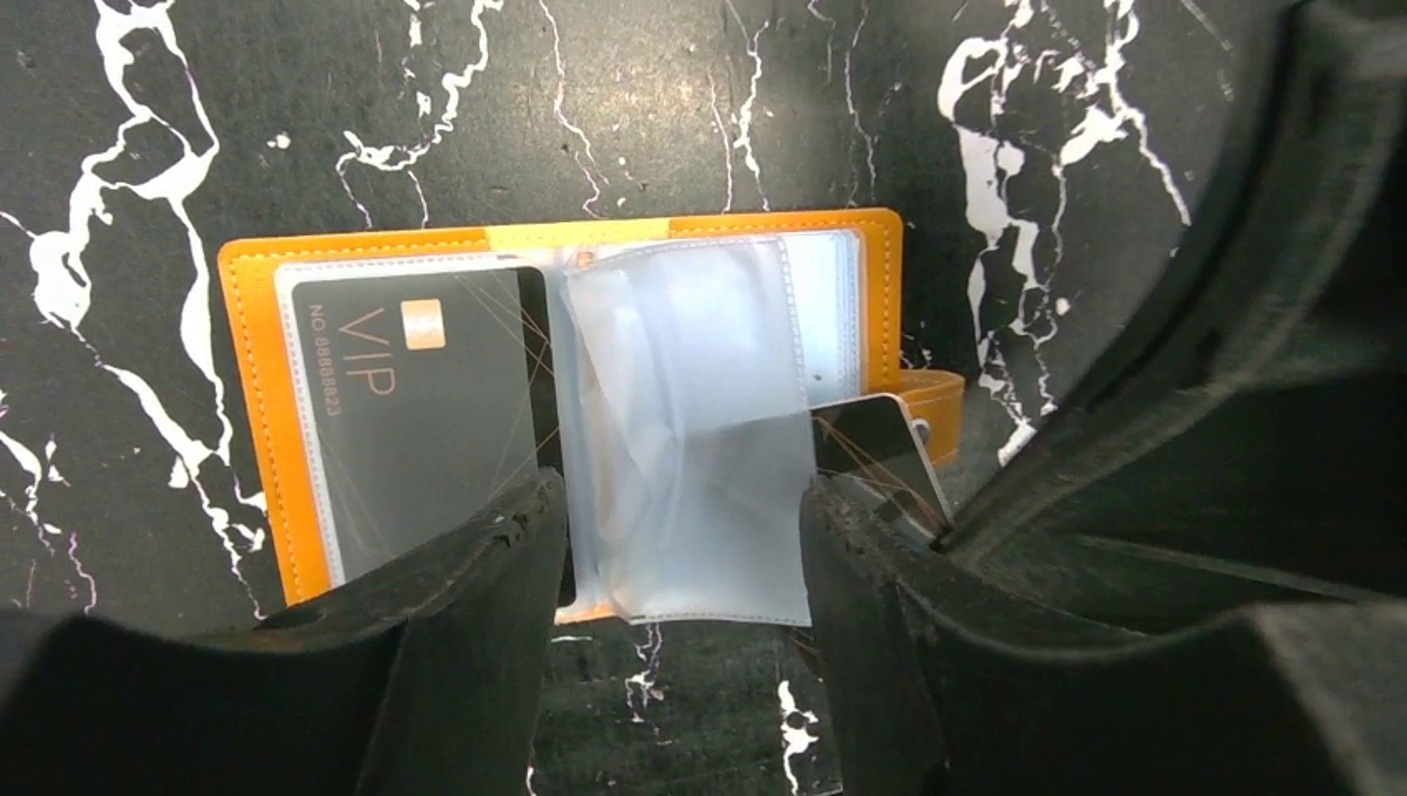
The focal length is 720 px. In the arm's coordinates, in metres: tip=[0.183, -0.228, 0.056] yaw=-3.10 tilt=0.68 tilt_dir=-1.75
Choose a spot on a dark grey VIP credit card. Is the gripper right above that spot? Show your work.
Dark grey VIP credit card: pixel (422, 344)
Where the gripper would land: (664, 460)
Offset right in the image ~ -0.056 m
Offset up in the image ~ 0.027 m
Image right, in the arm's axes = (cos(yaw), sin(yaw)) = (cos(-3.10), sin(-3.10)) = (-0.999, -0.042)
Image up, in the arm's axes = (-sin(yaw), cos(yaw)) = (0.042, -0.999)
Move = offset right * image right + offset up * image up = -0.056 * (-0.999, -0.042) + 0.027 * (0.042, -0.999) = (0.057, -0.025) m
New position = tip + move = (0.183, -0.228) + (0.057, -0.025) = (0.240, -0.253) m
Distance to move = sqrt(0.057**2 + (-0.025)**2) = 0.062 m
Lined up (within 0.02 m)? 0.062 >= 0.02, so no
